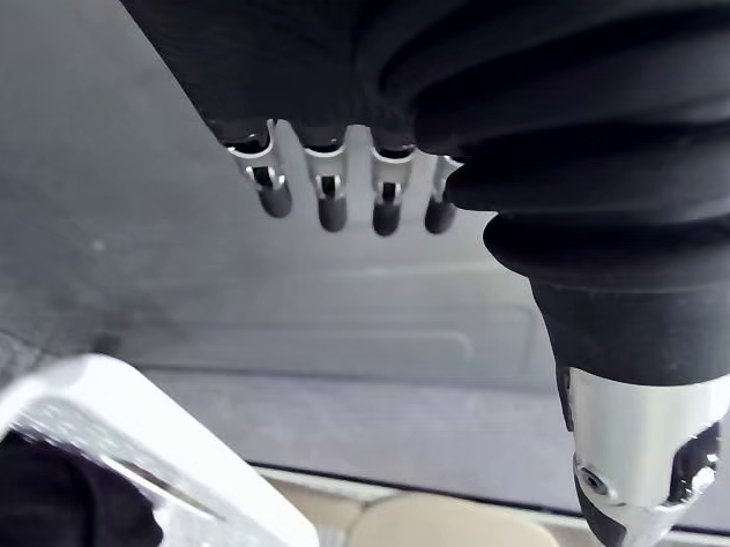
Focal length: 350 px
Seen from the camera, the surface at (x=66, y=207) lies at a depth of two hundred thirty-five millimetres.
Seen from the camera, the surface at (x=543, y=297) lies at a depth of seventy-eight millimetres.
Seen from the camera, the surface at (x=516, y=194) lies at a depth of sixty-one millimetres.
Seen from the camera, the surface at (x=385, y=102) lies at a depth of seventy-four millimetres.
